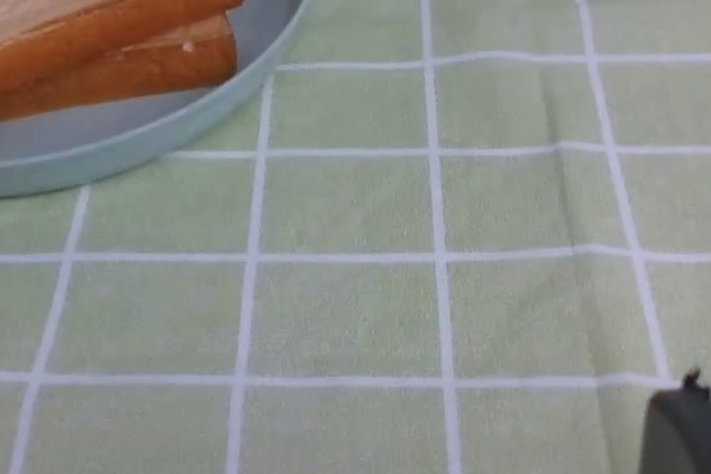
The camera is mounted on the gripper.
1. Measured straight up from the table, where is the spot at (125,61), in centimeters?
1.6
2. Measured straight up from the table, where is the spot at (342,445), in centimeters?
0.0
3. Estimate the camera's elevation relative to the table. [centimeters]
21.8
